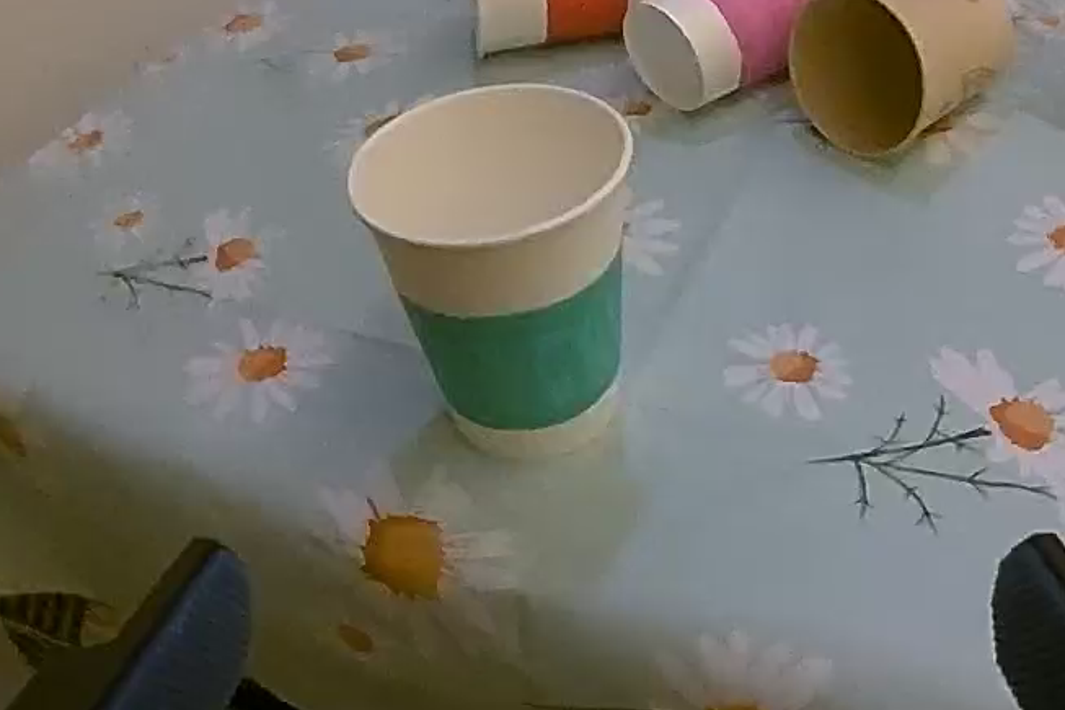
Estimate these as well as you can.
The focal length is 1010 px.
If a laser pointer held at the teal-banded cup at pixel x=485, y=198 put its dot on the tan mug at pixel x=884, y=66, in which direction across the image was it shining, left or right?
Answer:
Right
Which direction should the teal-banded cup at pixel x=485, y=198 be nudged, left or right, to bring it sideways toward the tan mug at pixel x=884, y=66 in the picture?
Answer:
Right
